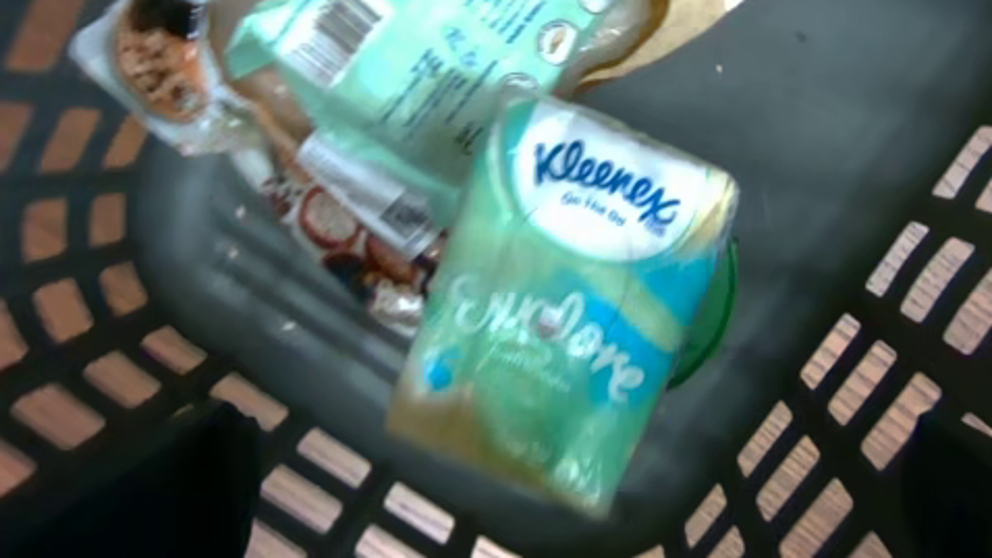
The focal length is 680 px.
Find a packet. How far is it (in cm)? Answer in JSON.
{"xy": [588, 235], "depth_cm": 12.9}
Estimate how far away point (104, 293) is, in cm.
22.4
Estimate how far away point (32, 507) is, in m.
0.064
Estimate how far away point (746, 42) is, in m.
0.231
